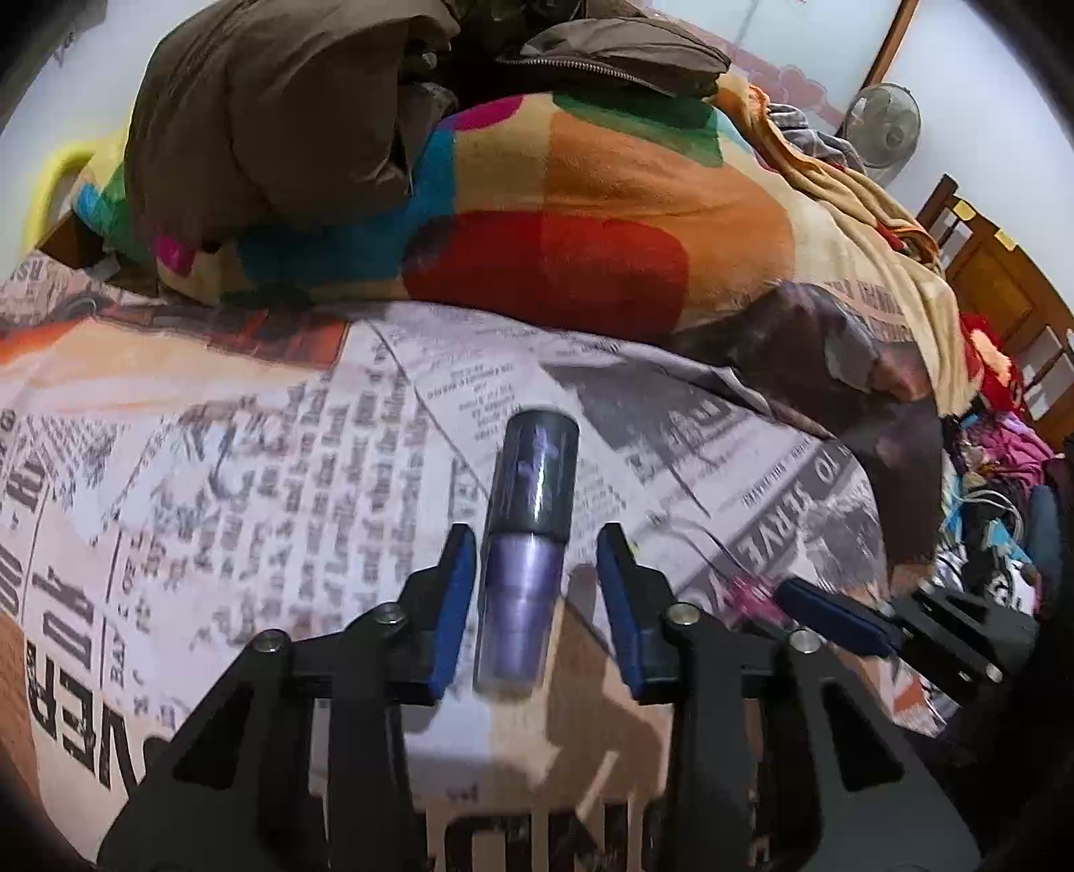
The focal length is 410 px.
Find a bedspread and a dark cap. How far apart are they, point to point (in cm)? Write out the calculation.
Bedspread: at (221, 483), depth ≈ 11.9 cm
Dark cap: at (527, 524), depth ≈ 11.6 cm
Gap in the image plane ≈ 11.4 cm
Depth gap = 11.9 - 11.6 = 0.3 cm
Straight-line distance = sqrt(gap in the image plane^2 + depth gap^2) = sqrt(11.4^2 + 0.3^2) = 11.4 cm
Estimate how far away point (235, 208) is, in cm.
12.9
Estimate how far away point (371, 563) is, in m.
0.121
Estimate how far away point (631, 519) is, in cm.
15.0
